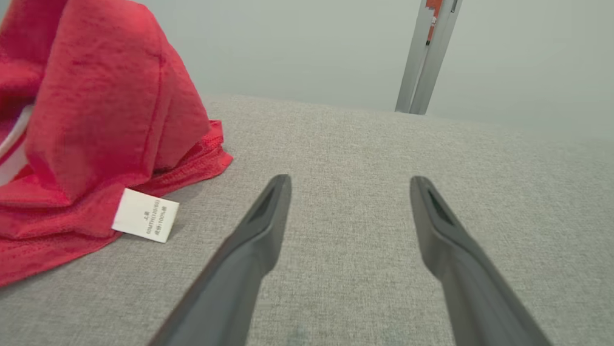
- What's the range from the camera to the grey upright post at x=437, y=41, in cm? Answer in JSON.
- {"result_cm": 58.9}
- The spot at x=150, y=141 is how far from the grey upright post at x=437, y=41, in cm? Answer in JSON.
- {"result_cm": 60.2}
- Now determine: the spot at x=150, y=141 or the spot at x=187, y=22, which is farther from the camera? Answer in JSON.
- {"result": "spot at x=187, y=22"}
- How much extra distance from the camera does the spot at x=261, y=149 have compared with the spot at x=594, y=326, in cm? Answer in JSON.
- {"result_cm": 12.5}
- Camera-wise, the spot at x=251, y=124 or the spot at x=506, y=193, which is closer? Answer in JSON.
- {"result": "spot at x=506, y=193"}
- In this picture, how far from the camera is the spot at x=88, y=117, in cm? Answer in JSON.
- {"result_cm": 15.8}
